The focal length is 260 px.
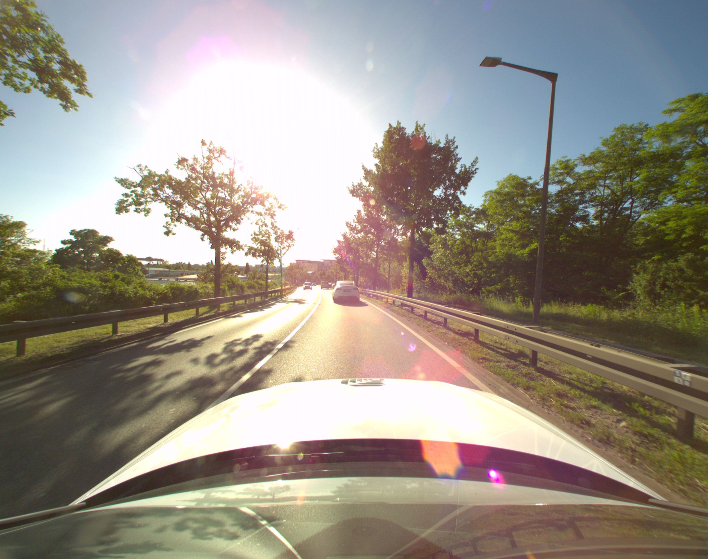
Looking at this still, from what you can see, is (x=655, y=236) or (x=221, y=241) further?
(x=655, y=236)

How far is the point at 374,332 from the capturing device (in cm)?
776

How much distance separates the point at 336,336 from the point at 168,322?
20.6ft

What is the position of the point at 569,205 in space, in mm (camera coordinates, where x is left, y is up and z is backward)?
(-14779, 5007, -18592)

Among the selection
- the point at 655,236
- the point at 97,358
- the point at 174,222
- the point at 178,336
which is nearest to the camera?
the point at 97,358

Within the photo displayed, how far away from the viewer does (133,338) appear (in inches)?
270

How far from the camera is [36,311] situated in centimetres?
846

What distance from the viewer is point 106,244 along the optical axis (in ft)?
59.8

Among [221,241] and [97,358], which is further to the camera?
[221,241]

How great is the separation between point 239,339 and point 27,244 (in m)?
9.95

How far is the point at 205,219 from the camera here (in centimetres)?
1478

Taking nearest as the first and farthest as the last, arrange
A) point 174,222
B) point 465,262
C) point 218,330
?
point 218,330, point 174,222, point 465,262

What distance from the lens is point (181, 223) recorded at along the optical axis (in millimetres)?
12912

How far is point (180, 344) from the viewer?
22.0 feet

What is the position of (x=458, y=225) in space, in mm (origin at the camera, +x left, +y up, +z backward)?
(-12772, 6607, -34099)

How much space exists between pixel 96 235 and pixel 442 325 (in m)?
22.7

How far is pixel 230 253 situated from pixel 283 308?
4105 millimetres

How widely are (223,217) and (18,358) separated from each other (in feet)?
33.8

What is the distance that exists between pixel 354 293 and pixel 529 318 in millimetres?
10652

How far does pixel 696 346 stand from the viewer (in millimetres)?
6041

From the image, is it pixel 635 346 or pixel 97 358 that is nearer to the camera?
pixel 97 358

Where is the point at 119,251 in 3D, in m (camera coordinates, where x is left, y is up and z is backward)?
(16.82, 1.81, -18.59)

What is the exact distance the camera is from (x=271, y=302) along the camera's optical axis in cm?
1954
